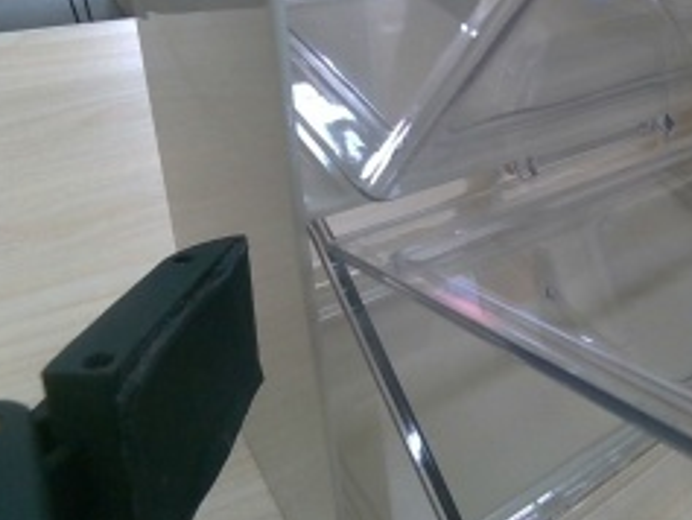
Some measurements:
Compute the depth of the point at (687,246) in camera coordinates. [cm] Digits only. Answer: 28.7
the depth at the point at (518,463) in cm? Digits only. Answer: 20.8
Say the depth of the point at (77,182). [cm] Digits only. Answer: 30.2
camera to the point at (80,460) distance pls
[cm] Digits only. Answer: 7.0
How far is the point at (416,416) from me, looking through this camera in cm? Digits only. Answer: 21.9
